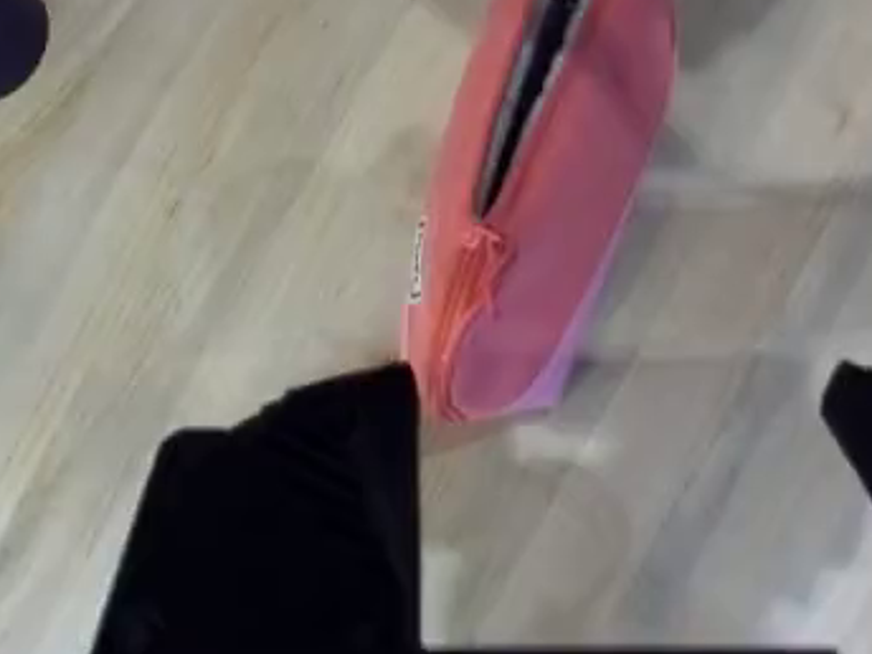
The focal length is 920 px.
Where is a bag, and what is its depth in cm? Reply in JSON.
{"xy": [569, 69], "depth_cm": 35.3}
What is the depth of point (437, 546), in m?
0.427
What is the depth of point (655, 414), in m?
0.419
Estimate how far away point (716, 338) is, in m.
0.419
